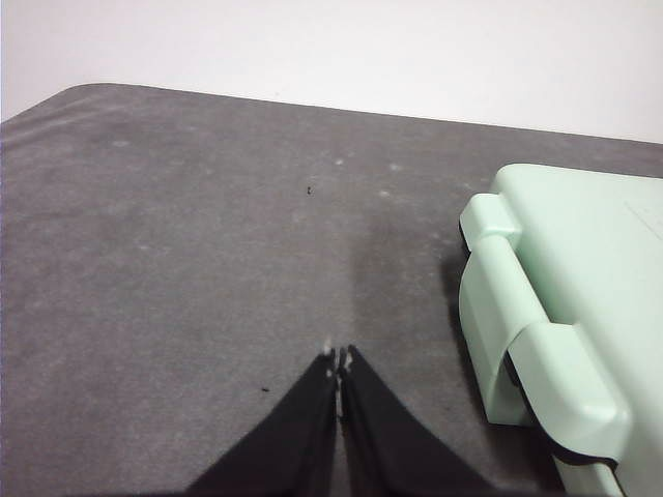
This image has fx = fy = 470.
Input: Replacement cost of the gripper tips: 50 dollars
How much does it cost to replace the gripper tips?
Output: Replacing the gripper tips costs 50 dollars.
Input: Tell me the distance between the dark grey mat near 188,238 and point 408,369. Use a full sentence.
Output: The segment joining the dark grey mat near 188,238 and point 408,369 has a length of 7.8 inches.
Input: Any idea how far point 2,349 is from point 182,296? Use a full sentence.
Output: From point 2,349 to point 182,296 it is 3.9 inches.
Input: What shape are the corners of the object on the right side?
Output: Its corners are rounded.
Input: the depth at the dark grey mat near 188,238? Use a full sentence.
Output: The dark grey mat near 188,238 sits 14.4 inches from the camera.
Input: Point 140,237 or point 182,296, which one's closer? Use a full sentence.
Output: Between point 182,296 and point 140,237, the one more in the foreground is point 182,296.
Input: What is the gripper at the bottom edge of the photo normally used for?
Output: It is used for picking up and holding things.
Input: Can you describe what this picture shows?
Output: A mostly empty dark grey surface with part of a pale green object on the right, a pale background at the top and dark gripper tips at the bottom.
